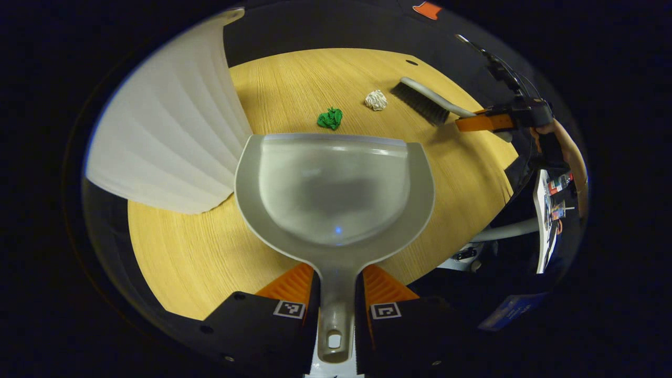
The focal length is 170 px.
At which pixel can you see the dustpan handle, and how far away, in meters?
[334,310], 0.092 meters

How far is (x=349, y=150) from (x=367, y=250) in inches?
4.52

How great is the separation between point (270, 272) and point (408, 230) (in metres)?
0.173

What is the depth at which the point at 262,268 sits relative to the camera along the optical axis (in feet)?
0.590

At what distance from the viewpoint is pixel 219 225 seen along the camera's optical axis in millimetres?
191

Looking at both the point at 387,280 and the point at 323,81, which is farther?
the point at 323,81

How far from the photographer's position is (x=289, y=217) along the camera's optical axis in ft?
0.525

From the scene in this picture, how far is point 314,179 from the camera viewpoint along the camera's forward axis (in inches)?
6.74

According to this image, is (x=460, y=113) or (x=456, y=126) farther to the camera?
(x=456, y=126)

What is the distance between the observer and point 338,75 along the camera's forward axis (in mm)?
298

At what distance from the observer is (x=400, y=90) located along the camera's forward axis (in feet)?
0.936

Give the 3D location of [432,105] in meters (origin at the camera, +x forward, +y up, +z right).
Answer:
(0.259, 0.200, 0.199)

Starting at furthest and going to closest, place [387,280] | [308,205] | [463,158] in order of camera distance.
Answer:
1. [463,158]
2. [308,205]
3. [387,280]

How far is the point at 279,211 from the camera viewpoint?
160 mm

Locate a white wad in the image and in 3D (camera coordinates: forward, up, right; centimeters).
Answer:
[376, 100], at (24.5, 17.9, 7.1)

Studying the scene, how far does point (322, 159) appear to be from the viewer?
0.570ft

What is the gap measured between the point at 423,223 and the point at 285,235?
0.125 meters

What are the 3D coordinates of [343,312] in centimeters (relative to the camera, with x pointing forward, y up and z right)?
(9.1, -9.9, 0.5)

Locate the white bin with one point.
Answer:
(168, 130)

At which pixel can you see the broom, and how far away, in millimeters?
(420,100), 270 millimeters

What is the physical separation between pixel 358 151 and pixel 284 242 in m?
0.128

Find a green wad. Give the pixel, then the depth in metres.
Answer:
(329, 118), 0.231 metres
